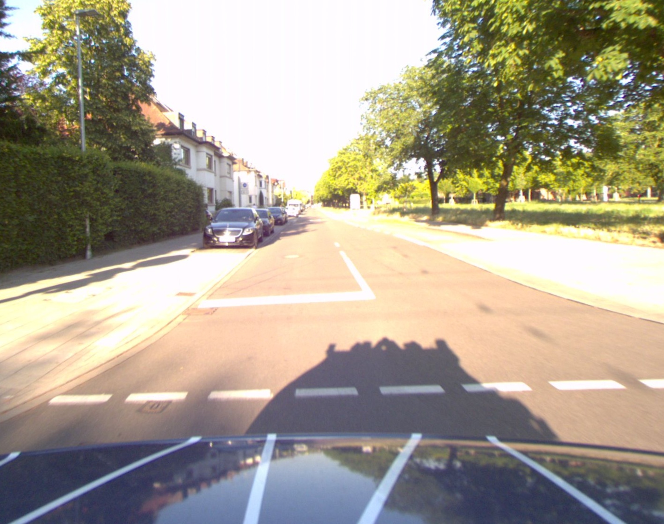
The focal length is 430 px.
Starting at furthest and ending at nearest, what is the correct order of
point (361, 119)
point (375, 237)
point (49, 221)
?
point (361, 119) > point (375, 237) > point (49, 221)

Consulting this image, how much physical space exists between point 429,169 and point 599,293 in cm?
2440

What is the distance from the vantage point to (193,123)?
3571 cm

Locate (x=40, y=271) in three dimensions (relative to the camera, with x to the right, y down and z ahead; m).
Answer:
(-7.10, 0.26, 9.55)

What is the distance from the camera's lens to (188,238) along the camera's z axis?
65.3 feet

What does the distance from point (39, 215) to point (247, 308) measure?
5913 mm

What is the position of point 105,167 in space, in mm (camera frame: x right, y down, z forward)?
(-6868, -2821, 11857)

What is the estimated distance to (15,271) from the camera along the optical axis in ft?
28.1

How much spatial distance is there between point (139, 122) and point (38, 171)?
10660 mm

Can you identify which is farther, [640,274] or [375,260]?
[375,260]

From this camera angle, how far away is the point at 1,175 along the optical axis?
7.64 metres

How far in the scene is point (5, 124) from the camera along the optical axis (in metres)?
10.7

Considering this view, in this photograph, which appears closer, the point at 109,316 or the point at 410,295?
the point at 109,316

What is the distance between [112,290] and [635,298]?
28.8 ft

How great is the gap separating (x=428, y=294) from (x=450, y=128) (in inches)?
492

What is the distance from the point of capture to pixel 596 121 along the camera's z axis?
17.2m

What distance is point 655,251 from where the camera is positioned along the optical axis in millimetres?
10968

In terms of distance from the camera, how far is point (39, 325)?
574cm

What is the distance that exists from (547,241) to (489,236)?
6.68ft

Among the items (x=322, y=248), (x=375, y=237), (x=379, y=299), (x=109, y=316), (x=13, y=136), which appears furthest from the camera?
(x=375, y=237)

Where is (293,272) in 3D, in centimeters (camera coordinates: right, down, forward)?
(-101, 25, 1041)

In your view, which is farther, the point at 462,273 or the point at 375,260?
the point at 375,260

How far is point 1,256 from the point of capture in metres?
7.91
